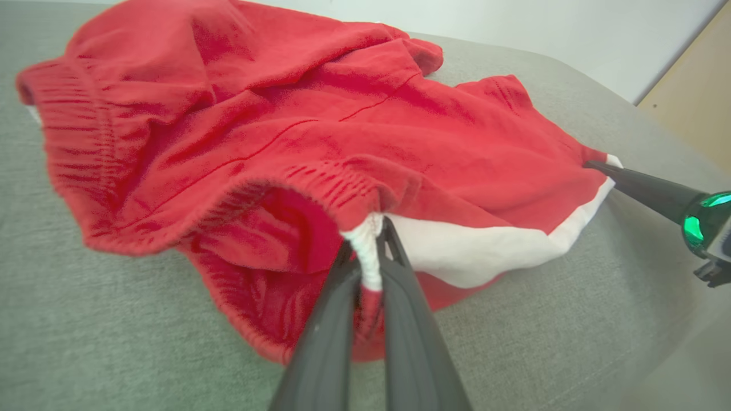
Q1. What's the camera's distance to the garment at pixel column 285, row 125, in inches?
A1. 6.3 inches

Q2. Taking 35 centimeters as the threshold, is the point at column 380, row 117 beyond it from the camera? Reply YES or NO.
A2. NO

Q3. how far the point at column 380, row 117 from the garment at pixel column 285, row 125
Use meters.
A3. 0.071 meters

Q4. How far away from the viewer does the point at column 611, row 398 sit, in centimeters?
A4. 13.4 centimeters

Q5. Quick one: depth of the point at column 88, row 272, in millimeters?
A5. 104 millimeters

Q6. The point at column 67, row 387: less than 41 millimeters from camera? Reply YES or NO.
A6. NO

